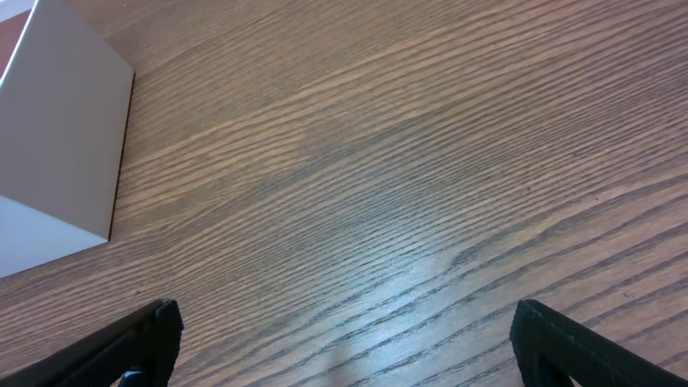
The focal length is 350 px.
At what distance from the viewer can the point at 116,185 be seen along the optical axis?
0.869 ft

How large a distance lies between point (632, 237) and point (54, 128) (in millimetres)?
339

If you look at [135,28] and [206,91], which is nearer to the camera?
[206,91]

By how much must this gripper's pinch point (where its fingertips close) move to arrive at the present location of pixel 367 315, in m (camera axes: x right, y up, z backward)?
(0.013, -0.028, -0.082)

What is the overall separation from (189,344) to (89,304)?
0.08 m

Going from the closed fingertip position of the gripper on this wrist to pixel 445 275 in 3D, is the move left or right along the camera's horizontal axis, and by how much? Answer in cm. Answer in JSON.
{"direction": "right", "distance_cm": 5.3}

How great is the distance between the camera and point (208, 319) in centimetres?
19.6

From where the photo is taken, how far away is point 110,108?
288 millimetres

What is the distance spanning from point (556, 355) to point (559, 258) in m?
0.11

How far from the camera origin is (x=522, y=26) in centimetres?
24.5

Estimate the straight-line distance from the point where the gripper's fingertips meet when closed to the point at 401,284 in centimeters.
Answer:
9.2

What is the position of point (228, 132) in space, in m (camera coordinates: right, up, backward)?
(-0.085, 0.045, -0.264)

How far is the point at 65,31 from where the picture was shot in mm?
265

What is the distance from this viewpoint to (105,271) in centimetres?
22.9

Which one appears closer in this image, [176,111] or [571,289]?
[571,289]

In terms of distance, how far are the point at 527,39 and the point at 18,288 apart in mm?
392

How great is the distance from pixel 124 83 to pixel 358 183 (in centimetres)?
25.1

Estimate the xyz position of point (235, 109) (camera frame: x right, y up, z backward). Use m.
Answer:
(-0.083, 0.065, -0.275)

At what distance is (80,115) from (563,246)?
1.056 ft

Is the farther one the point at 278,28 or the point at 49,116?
the point at 278,28

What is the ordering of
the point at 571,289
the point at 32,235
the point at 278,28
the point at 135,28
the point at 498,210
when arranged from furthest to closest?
the point at 135,28
the point at 278,28
the point at 32,235
the point at 498,210
the point at 571,289

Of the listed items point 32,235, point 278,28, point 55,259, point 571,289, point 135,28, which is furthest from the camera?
point 135,28

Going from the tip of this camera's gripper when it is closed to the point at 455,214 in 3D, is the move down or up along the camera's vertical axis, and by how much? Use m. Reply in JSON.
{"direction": "up", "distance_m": 0.023}

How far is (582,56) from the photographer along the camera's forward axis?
221mm

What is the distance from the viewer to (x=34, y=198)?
0.20m

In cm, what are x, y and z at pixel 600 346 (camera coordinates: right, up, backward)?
(4.9, -2.9, -6.5)

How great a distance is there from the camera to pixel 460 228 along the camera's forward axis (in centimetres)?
18.7
